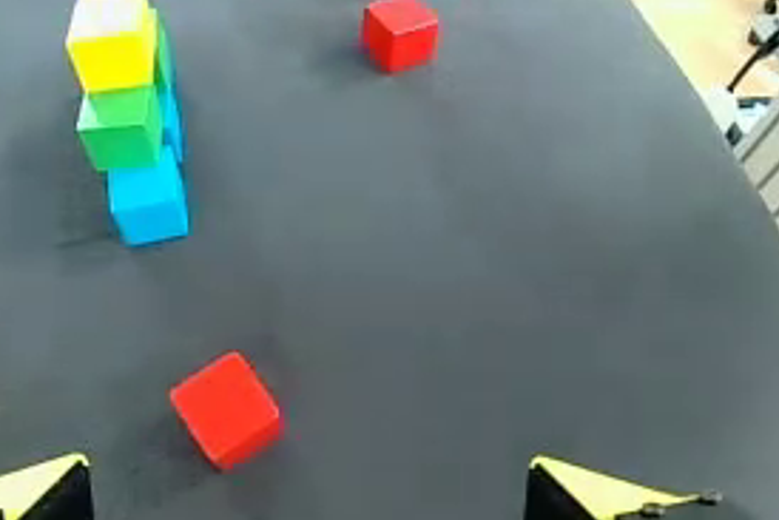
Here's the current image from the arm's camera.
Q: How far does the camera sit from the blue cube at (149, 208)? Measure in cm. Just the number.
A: 24.9
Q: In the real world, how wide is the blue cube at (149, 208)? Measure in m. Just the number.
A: 0.032
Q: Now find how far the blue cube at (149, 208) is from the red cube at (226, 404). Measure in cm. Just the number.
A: 9.3
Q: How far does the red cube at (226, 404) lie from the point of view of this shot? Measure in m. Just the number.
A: 0.205
